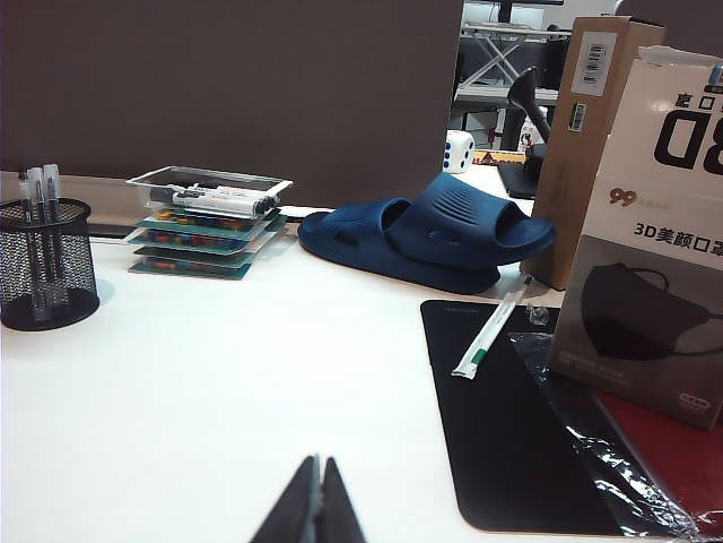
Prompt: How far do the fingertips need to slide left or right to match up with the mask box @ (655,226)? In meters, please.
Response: 0.202 meters right to line up with the mask box @ (655,226).

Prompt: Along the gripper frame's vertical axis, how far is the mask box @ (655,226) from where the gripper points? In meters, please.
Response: The TCP, moving up or down in gripper coordinates to center on the mask box @ (655,226), needs to go 0.079 meters down.

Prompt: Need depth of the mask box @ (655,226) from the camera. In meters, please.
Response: Somewhere near 0.357 meters.

